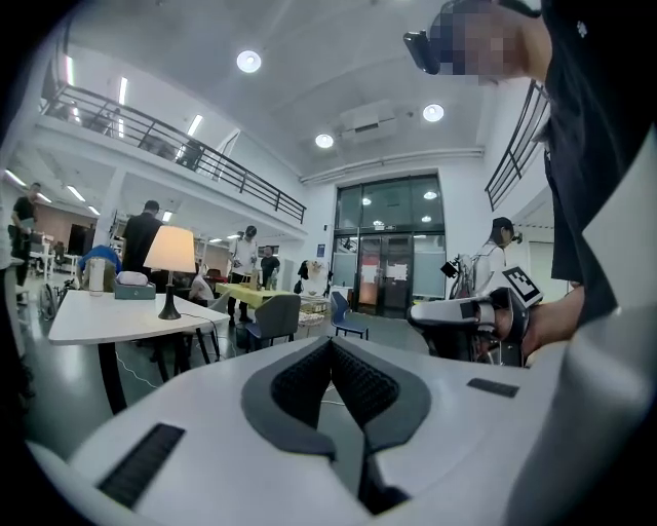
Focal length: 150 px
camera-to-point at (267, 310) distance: 1.35 metres
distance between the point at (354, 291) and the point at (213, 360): 4.28 metres
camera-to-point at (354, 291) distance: 5.00 metres
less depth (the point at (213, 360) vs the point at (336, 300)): The point at (213, 360)
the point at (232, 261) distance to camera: 2.63 metres
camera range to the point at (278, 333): 1.45 metres
